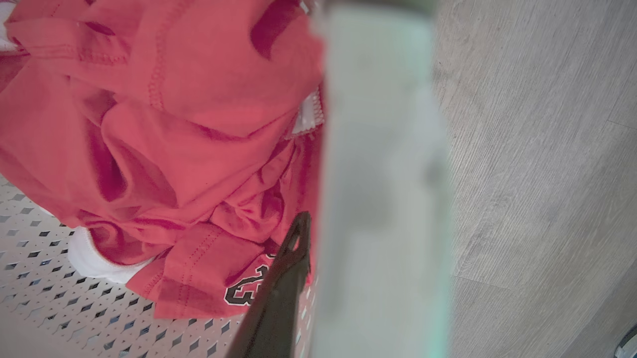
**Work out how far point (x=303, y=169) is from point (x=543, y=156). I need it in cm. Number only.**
41.1

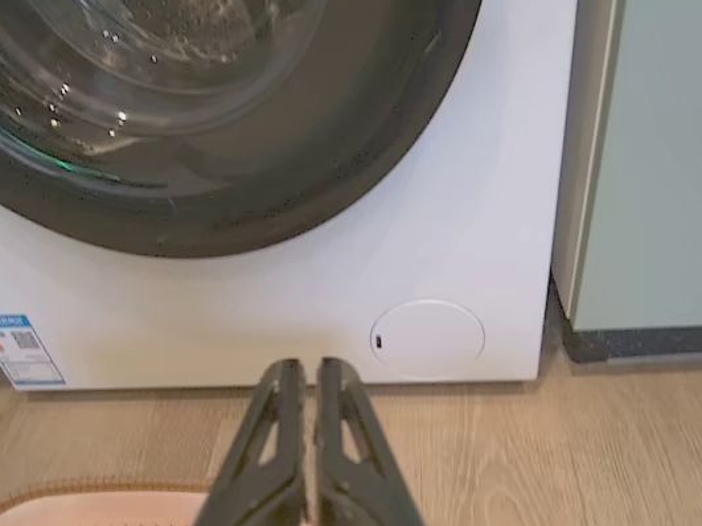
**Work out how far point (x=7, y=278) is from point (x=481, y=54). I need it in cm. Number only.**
50.1

